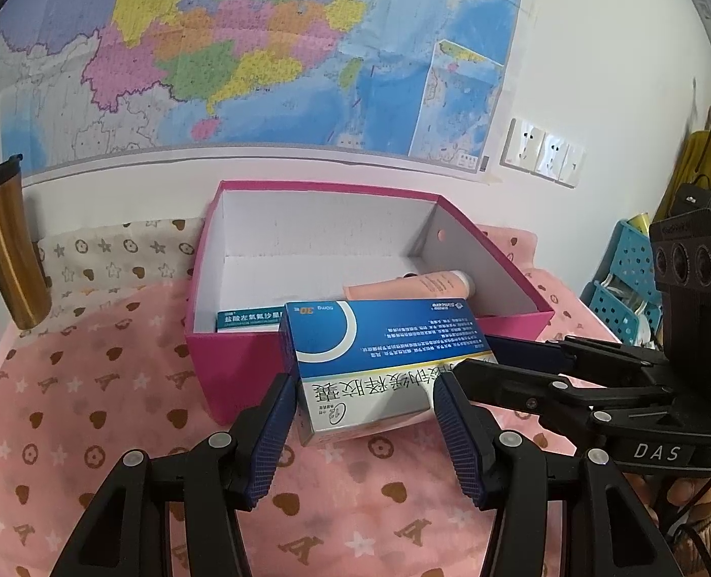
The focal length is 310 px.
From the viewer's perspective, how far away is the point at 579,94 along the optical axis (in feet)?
1.324

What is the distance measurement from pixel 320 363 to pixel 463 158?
1.436 feet

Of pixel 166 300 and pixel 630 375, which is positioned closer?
pixel 630 375

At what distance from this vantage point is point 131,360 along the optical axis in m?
0.240

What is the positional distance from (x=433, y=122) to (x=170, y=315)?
0.422 meters

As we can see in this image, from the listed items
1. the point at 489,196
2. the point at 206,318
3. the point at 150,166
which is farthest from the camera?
the point at 489,196

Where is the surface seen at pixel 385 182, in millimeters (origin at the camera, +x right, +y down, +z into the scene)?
(43, -154, 434)

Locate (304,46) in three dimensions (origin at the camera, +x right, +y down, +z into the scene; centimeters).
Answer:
(-6.3, -28.9, 28.6)

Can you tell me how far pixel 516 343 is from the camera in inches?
6.30

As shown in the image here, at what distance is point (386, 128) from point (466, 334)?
0.330 metres

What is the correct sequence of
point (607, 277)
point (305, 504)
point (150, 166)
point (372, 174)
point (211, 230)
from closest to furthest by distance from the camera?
point (305, 504) < point (211, 230) < point (150, 166) < point (372, 174) < point (607, 277)

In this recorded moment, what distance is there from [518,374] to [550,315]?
16.8cm

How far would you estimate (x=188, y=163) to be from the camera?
0.330m

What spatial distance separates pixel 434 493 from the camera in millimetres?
198

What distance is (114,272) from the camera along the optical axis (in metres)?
0.329

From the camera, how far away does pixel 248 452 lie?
0.073 meters

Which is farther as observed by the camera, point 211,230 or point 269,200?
point 269,200

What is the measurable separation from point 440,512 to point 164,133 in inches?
18.84

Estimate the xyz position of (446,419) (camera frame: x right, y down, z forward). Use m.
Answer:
(0.032, 0.046, 0.100)

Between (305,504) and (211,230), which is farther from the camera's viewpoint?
(211,230)

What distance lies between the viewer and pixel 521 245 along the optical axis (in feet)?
1.801

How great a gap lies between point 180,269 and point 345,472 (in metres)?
0.326

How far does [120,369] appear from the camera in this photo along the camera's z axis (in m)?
0.229
